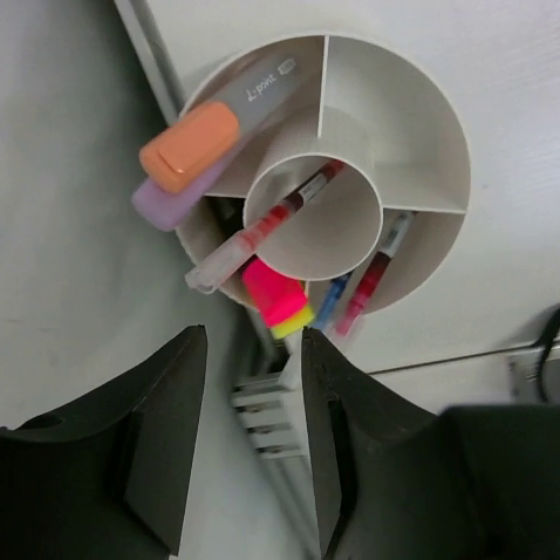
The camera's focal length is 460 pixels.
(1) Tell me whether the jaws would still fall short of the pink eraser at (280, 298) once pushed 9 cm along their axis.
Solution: no
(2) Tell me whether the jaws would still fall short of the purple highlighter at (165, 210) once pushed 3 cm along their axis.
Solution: yes
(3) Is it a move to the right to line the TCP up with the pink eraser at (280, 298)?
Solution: yes
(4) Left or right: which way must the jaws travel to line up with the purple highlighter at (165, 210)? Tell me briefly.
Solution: The purple highlighter at (165, 210) is positioned to the gripper's left.
